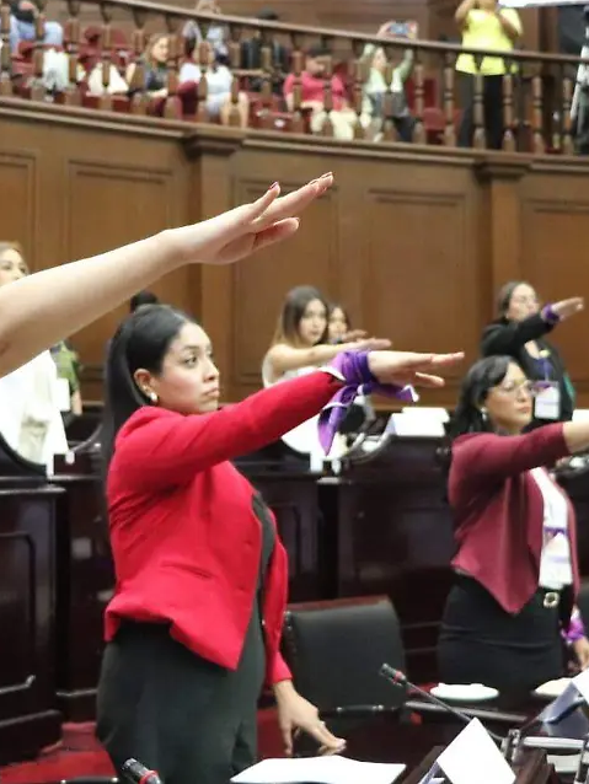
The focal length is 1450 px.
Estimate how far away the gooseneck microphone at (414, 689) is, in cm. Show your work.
Edges: (380, 667), (472, 720)
True size across the view ≈ 18.8 cm
Size in the image = √((472 - 380)² + (720 - 667)²) = 106 px
Distance = focal length · true size / size in the image = 1450 · 18.8 / 106 = 257.2 cm
